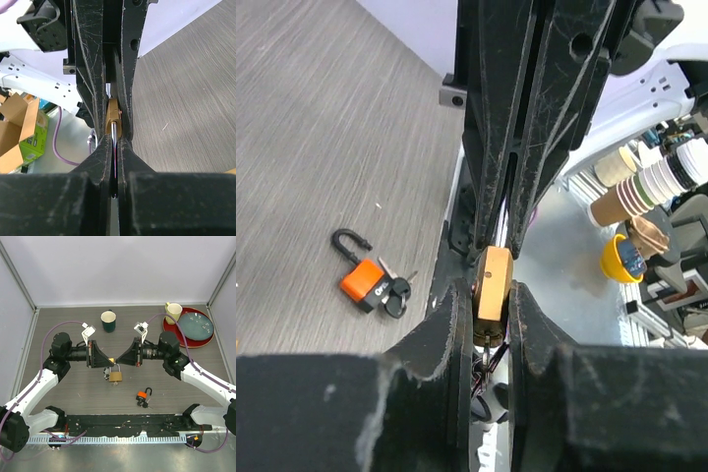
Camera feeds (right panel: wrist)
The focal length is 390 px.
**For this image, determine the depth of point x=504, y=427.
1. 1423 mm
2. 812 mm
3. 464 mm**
3.

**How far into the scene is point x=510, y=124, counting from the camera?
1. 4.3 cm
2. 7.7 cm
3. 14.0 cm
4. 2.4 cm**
3.

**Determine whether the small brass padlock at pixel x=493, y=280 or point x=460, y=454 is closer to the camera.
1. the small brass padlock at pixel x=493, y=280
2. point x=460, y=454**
2.

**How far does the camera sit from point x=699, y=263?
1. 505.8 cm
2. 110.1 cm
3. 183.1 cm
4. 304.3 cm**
4.

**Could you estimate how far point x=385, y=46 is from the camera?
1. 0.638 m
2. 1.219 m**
1.

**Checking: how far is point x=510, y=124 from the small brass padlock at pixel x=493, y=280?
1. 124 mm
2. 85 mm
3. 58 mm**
3.

